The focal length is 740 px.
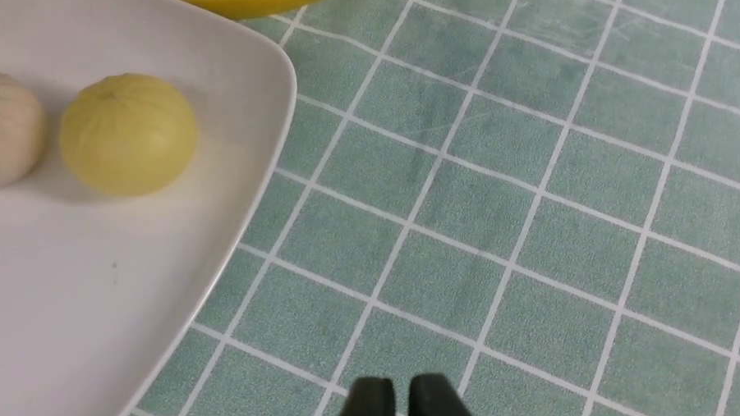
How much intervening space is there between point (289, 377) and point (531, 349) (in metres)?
0.100

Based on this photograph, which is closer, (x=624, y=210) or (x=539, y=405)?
(x=539, y=405)

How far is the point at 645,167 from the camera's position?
0.345 meters

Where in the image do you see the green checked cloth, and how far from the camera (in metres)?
(566,218), 0.333 metres

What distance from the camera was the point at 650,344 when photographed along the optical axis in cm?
30.6

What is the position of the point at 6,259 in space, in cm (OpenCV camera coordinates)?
(-15.4, 2.2, 31.5)

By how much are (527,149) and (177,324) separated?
0.578 feet

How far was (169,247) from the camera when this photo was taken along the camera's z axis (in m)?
0.317

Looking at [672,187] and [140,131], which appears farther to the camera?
[672,187]

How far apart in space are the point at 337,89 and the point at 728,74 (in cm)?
19.1

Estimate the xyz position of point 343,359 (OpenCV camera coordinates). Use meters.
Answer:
(-0.011, 0.062, 0.303)

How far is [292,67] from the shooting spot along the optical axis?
0.337m

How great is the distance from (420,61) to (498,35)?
0.139ft

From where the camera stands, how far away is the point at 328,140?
35.1 centimetres

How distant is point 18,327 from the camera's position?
30.1 centimetres

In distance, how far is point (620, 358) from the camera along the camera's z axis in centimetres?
30.3

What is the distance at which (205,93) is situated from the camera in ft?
1.152

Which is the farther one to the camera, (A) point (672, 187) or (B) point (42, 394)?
(A) point (672, 187)
